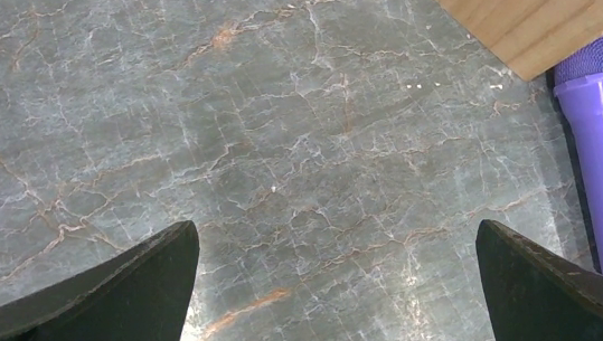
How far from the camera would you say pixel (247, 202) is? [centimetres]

30.5 cm

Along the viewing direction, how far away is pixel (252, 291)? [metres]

0.297 m

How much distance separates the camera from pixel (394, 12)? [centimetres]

33.6 cm

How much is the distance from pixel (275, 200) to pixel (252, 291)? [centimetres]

5.7 cm

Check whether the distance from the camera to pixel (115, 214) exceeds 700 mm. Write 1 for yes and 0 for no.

0

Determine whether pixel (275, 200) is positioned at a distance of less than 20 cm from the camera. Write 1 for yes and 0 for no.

0

